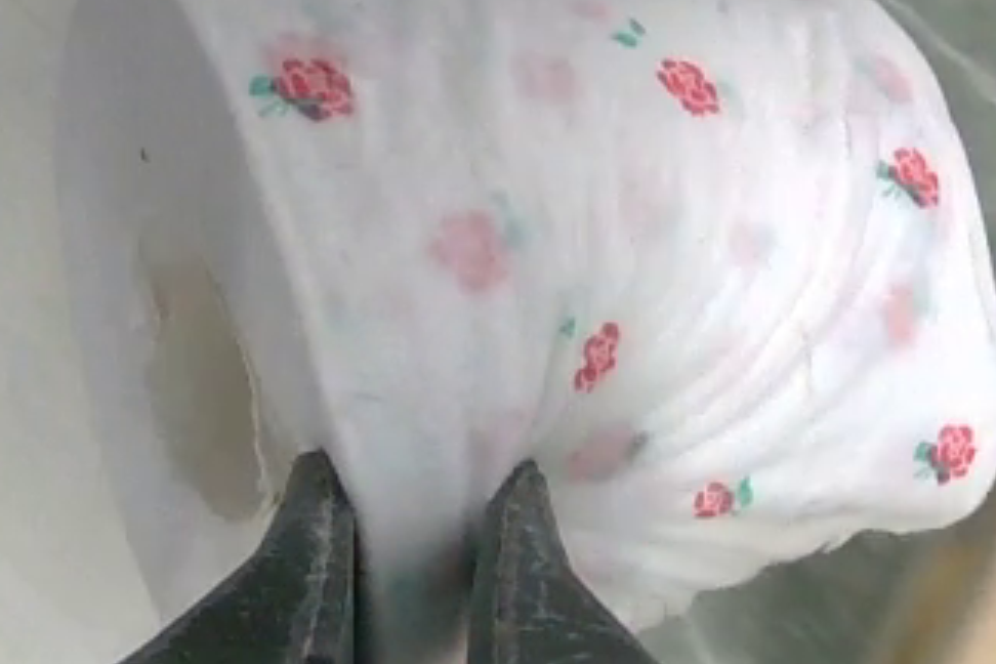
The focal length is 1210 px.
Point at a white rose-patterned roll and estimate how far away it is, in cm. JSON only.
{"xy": [647, 284], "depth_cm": 14.4}
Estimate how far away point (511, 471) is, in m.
0.136
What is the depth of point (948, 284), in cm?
17.0
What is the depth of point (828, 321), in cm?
15.9
